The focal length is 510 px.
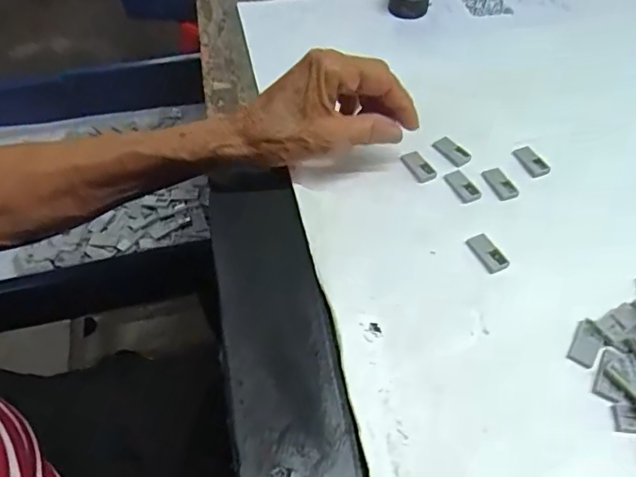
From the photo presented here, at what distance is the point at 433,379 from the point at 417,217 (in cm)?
11.0

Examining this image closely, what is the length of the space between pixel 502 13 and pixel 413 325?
35.4 cm

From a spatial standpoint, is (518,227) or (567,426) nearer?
(567,426)

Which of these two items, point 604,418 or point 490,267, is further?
point 490,267

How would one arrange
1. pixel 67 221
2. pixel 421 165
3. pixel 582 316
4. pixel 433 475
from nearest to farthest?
pixel 433 475, pixel 582 316, pixel 67 221, pixel 421 165

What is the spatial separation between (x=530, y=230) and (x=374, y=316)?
124 millimetres

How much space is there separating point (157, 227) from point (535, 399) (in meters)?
0.393

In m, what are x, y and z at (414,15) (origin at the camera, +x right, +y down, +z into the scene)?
(0.093, -0.216, 0.492)

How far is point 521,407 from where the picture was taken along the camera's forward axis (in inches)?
10.50

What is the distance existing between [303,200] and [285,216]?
0.020 metres

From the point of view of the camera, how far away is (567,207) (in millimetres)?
338

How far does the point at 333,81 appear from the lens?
303mm

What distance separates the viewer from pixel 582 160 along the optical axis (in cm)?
36.7

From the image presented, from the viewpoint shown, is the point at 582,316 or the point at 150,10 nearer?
the point at 582,316

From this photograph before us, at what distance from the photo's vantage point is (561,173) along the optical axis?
35.9 centimetres

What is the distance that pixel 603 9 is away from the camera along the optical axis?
53.8cm

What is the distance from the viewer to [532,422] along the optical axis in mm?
262

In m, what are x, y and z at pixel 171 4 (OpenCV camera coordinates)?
(-0.239, -0.384, 0.843)

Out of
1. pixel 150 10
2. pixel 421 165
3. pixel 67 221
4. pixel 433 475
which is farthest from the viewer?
pixel 150 10

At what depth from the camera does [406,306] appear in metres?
0.297

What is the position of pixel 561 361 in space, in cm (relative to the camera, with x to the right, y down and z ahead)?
(13.5, 6.8, 28.0)

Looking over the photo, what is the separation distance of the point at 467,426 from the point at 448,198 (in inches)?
6.06

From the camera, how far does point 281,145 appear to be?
0.994 ft
